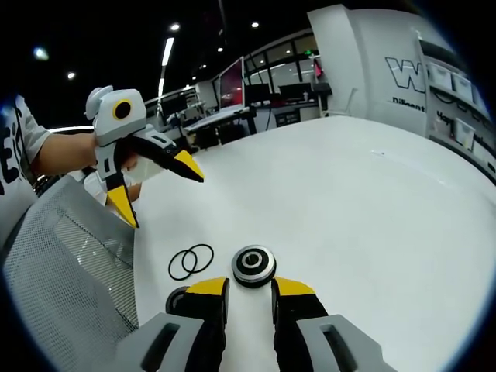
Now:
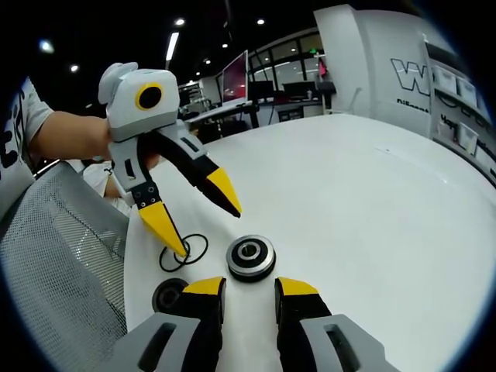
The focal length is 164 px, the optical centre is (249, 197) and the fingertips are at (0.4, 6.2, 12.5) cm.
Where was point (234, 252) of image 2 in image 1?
[238, 261]
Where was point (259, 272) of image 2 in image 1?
[261, 278]
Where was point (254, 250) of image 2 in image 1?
[256, 259]
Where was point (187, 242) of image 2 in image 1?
[194, 252]
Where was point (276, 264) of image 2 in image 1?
[276, 271]
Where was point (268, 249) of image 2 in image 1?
[269, 258]
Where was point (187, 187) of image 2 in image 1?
[189, 197]
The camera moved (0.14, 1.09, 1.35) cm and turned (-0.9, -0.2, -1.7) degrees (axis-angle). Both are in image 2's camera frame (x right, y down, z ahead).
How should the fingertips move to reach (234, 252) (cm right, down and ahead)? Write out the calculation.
Match in image 1: (238, 261)
Lens distortion: small
With the camera's turn undone = (238, 261) rotated by (0.9, 0.2, 1.7) degrees = (237, 258)
Shift in y = 258 - 252 = 6 px, too small to triangulate
Depth by eye: about 13.6 cm
Right of the camera = (x - centre x) * depth / focal length = (234 - 249) * 13.6 / 164 = -1.2 cm
Down from the camera = (y - centre y) * depth / focal length = (252 - 197) * 13.6 / 164 = 4.6 cm
Offset = (right, down, depth) - fingertips = (-1.2, 4.6, 13.6) - (0.4, 6.2, 12.5) = (-1.6, -1.6, 1.1) cm
Between the fingers? maybe
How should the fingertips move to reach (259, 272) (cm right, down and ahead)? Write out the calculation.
Match in image 1: (261, 278)
Lens distortion: small
With the camera's turn undone = (261, 278) rotated by (0.9, 0.2, 1.7) degrees = (259, 275)
Shift in y = 275 - 272 = 3 px, too small to triangulate
Depth by eye: about 11.8 cm
Right of the camera: about 0.8 cm
Down from the camera: about 5.8 cm
Offset = (right, down, depth) - fingertips = (0.8, 5.8, 11.8) - (0.4, 6.2, 12.5) = (0.4, -0.4, -0.7) cm
Between the fingers? yes
